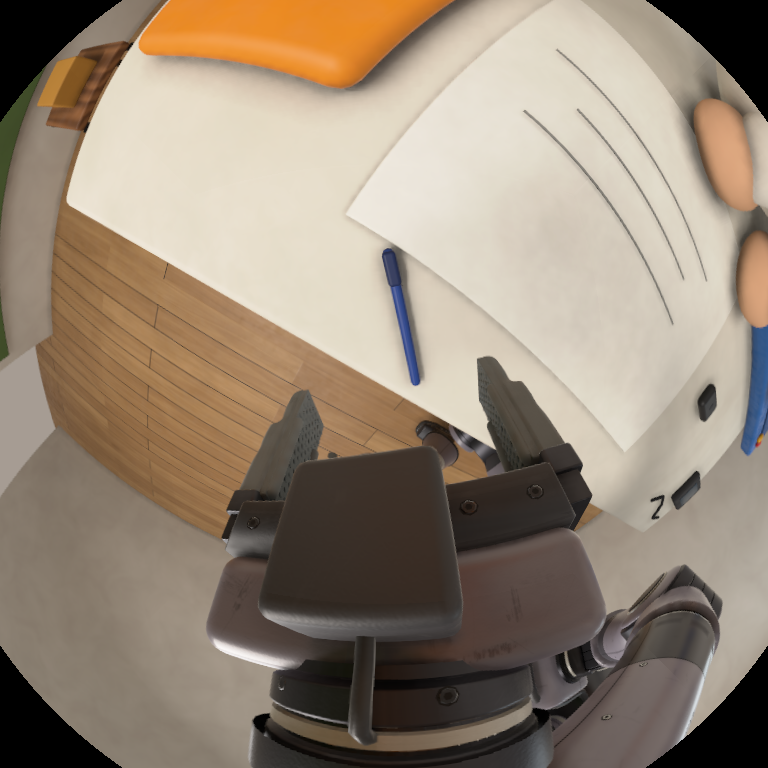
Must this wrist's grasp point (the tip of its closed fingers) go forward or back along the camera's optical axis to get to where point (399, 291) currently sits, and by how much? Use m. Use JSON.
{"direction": "forward", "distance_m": 0.094}

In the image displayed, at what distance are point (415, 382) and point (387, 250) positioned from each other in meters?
0.14

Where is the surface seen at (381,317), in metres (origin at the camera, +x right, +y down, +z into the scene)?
(-0.003, -0.067, 0.276)

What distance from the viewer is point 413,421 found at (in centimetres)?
126.1

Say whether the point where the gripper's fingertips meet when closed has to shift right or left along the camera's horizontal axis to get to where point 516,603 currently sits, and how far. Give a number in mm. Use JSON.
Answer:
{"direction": "right", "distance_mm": 19}

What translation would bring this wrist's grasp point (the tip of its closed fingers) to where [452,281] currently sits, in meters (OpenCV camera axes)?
(0.059, -0.104, 0.093)

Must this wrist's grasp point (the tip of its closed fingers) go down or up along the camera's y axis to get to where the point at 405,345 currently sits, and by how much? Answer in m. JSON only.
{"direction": "up", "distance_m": 0.045}

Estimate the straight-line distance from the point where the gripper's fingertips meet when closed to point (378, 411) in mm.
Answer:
1081

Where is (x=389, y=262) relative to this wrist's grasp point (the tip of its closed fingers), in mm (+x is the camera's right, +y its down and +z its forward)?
(-1, -115, 77)

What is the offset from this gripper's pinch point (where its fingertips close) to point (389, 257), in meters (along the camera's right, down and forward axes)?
(-0.001, -0.119, 0.075)

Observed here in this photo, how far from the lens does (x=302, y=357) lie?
1.10 meters

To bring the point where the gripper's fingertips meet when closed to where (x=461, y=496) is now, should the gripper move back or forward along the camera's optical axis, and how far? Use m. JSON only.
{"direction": "back", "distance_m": 0.092}

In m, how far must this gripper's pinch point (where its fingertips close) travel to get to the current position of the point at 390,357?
0.15

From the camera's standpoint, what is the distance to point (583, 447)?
14.89 inches

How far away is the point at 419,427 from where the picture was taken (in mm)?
1251

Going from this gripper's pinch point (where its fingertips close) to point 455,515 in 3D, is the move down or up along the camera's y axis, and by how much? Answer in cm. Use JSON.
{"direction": "down", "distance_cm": 2.6}

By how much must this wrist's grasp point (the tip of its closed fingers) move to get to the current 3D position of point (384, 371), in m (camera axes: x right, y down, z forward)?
(-0.006, -0.020, 0.150)

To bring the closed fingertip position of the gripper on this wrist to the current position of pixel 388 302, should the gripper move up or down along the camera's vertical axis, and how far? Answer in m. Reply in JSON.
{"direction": "up", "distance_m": 0.086}
